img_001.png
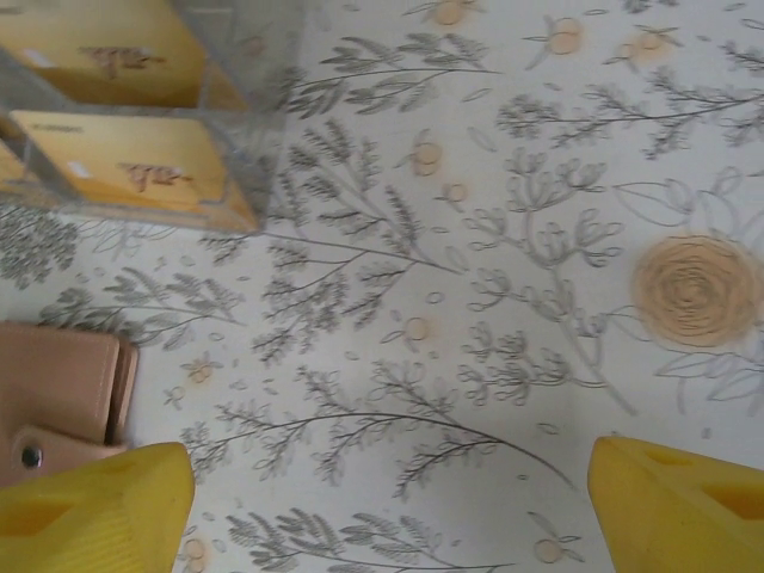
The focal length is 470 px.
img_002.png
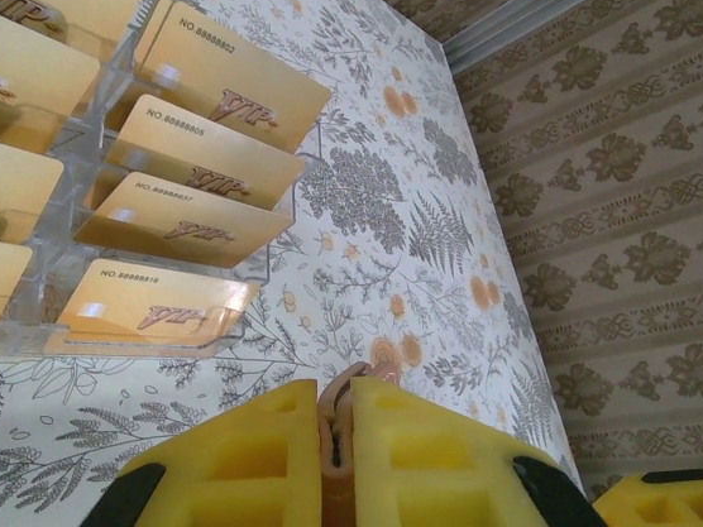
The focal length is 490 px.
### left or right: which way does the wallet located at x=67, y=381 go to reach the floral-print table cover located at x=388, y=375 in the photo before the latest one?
right

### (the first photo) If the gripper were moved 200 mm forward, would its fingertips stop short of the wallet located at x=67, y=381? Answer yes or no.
no

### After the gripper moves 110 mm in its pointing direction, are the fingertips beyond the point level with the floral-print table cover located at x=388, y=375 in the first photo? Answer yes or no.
yes

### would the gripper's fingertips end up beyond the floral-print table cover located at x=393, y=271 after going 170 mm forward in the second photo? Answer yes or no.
no

